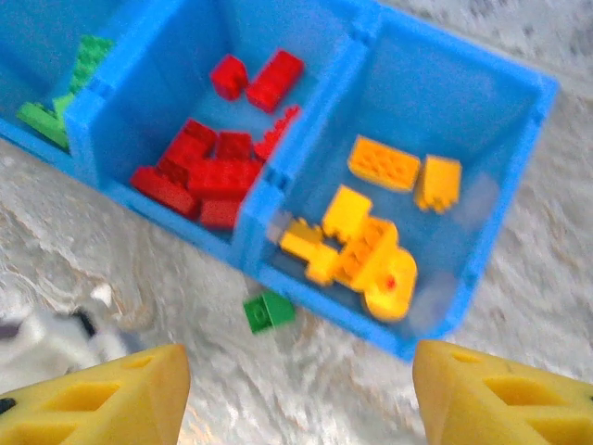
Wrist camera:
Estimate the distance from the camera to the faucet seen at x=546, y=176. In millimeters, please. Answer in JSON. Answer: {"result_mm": null}
